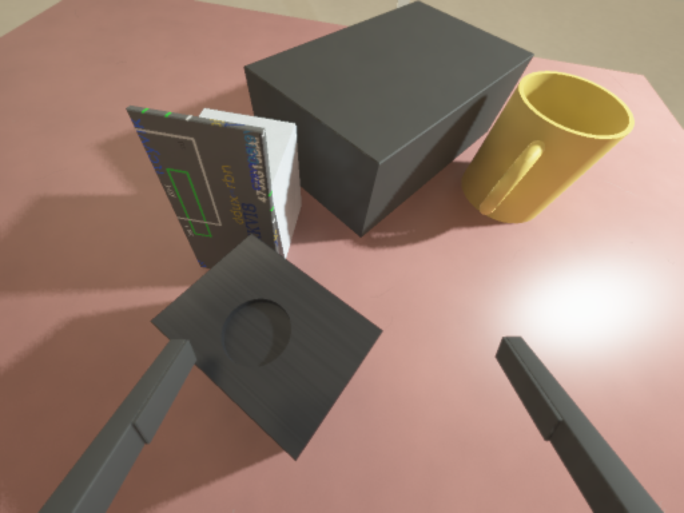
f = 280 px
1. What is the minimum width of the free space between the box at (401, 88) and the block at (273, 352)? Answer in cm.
7 cm
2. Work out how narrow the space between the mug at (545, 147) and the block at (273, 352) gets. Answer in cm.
13 cm
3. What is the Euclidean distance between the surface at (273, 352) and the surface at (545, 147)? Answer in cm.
21 cm
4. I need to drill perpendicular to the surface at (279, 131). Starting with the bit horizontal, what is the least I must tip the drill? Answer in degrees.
90 degrees
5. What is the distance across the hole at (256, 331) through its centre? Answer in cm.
3 cm
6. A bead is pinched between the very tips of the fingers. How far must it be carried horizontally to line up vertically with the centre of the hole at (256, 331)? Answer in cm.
4 cm
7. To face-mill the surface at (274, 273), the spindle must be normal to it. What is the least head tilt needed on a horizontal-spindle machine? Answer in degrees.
90 degrees
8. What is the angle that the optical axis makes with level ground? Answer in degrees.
60 degrees
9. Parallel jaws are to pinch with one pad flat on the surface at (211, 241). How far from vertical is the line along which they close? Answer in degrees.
79 degrees
